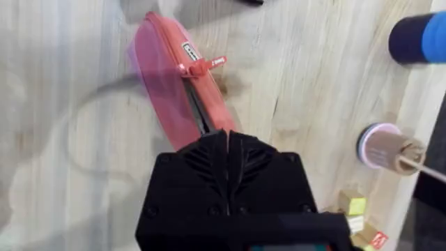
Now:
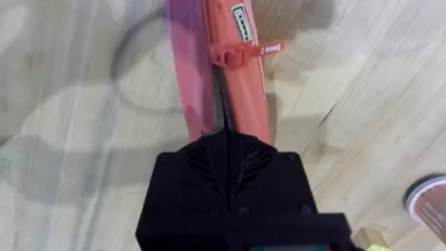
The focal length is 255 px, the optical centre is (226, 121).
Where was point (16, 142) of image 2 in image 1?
[13, 224]
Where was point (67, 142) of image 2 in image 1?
[66, 205]
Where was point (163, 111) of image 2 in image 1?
[148, 146]
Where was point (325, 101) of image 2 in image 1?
[269, 97]
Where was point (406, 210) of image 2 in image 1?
[362, 161]
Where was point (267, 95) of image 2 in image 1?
[227, 106]
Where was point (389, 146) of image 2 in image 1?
[327, 116]
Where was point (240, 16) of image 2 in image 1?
[189, 49]
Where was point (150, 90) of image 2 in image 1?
[133, 131]
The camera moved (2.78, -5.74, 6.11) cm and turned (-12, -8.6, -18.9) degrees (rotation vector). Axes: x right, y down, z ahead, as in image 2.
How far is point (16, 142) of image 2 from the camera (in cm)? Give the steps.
In image 1: (13, 224)
Lens distortion: small
Without the rotation = (13, 224) rotated by (12, 8.6, 18.9) degrees = (66, 102)
Disparity in x = 66 - 16 = 50 px
Pixels from centre = 66 - 226 = -160 px
Depth = (focal length * move right - pixels from centre * move ahead) / disparity = (255 * 2.78 - (-160) * 6.11) / 50 = (708.9 - (-977.6)) / 50 = 1686.5 / 50 = 33.7 cm
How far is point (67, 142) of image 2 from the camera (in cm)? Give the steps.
In image 1: (66, 205)
Lens distortion: small
Without the rotation = (66, 205) rotated by (12, 8.6, 18.9) degrees = (110, 102)
Disparity in x = 110 - 67 = 43 px
Pixels from centre = 110 - 226 = -116 px
Depth = (focal length * move right - pixels from centre * move ahead) / disparity = (255 * 2.78 - (-116) * 6.11) / 43 = (708.9 - (-708.76)) / 43 = 1417.66 / 43 = 33.0 cm
